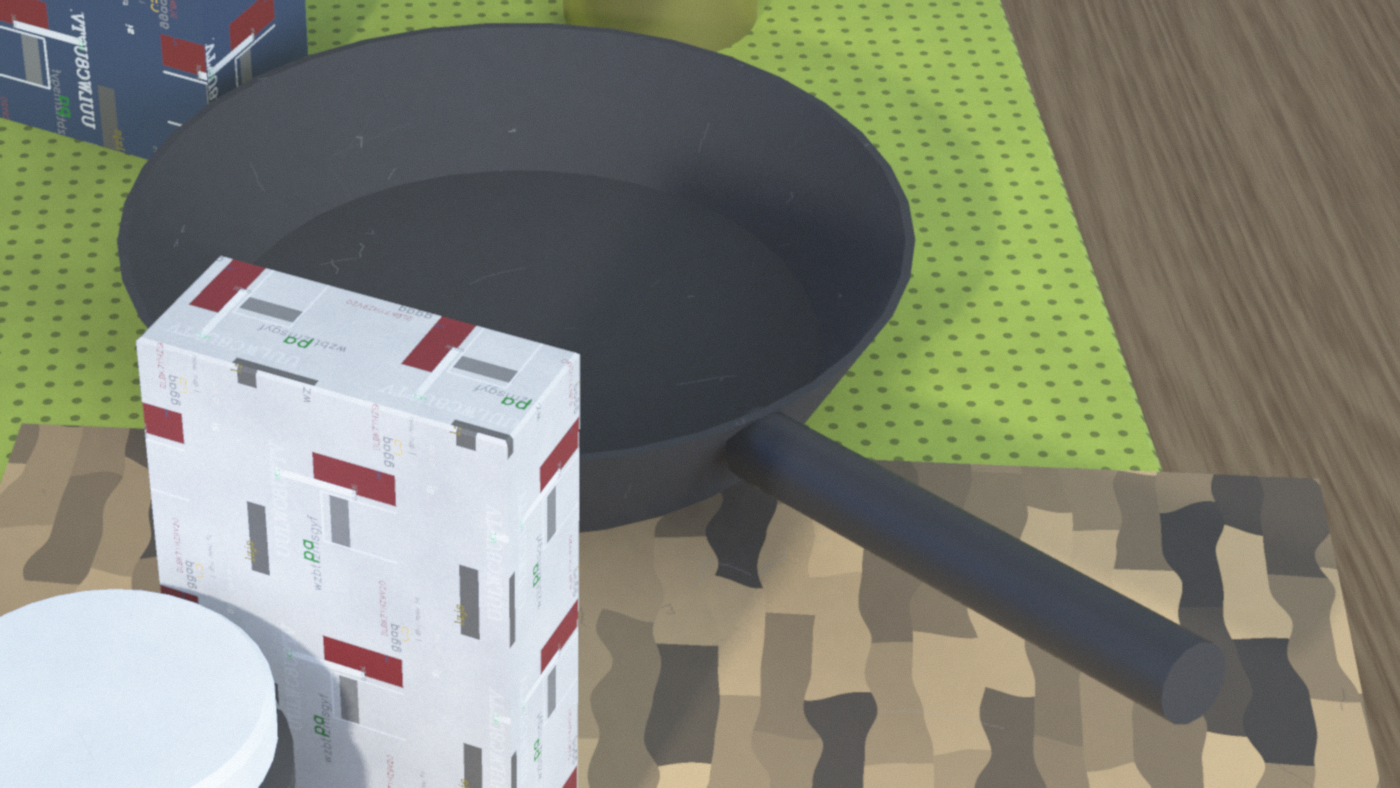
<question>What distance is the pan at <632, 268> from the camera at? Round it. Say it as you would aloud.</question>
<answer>One hundred one centimetres.</answer>
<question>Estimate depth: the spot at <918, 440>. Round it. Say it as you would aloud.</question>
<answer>Ninety-five centimetres.</answer>
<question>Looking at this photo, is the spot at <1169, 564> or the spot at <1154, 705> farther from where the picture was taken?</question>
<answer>The spot at <1169, 564>.</answer>
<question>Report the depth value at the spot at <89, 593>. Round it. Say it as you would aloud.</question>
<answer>Seventy-two centimetres.</answer>
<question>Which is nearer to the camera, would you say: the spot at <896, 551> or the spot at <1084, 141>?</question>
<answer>The spot at <896, 551>.</answer>
